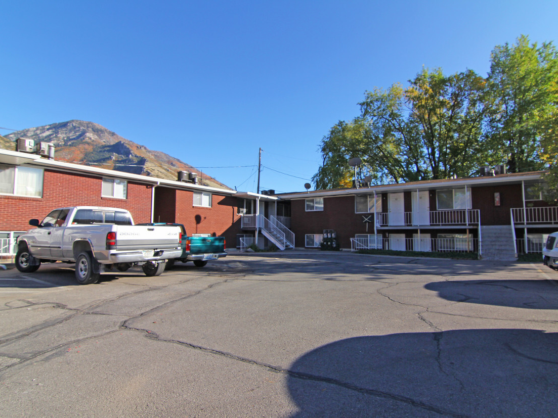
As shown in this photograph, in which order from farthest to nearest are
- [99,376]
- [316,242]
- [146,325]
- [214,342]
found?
[316,242], [146,325], [214,342], [99,376]

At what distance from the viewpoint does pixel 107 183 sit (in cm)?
1796

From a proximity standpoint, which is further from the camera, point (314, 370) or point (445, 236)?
point (445, 236)

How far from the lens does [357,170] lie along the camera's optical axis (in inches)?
1530

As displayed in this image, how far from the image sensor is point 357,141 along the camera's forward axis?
36.9 m

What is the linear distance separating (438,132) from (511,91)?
7039mm

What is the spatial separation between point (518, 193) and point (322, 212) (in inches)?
492

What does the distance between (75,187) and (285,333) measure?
51.3 feet

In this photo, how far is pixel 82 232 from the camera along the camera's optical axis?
29.8ft

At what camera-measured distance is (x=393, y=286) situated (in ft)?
27.3

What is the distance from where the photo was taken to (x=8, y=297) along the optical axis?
24.6 feet

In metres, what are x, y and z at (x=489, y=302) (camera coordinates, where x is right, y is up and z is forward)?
(4.08, -1.80, 6.45)

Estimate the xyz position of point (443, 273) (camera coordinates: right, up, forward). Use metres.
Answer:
(5.34, -2.10, 10.83)

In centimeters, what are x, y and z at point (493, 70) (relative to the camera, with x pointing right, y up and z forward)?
(1896, 1228, 2940)

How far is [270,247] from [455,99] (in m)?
23.1

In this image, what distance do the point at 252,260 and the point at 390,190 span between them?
11001mm

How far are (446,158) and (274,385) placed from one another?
35337 mm

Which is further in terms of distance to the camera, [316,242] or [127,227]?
[316,242]

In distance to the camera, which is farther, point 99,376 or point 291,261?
point 291,261

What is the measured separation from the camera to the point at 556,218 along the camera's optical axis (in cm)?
1699

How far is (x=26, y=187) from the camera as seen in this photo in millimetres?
15129

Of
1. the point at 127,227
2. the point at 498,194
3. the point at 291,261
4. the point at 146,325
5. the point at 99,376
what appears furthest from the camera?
the point at 498,194

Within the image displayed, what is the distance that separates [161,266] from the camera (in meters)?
10.5
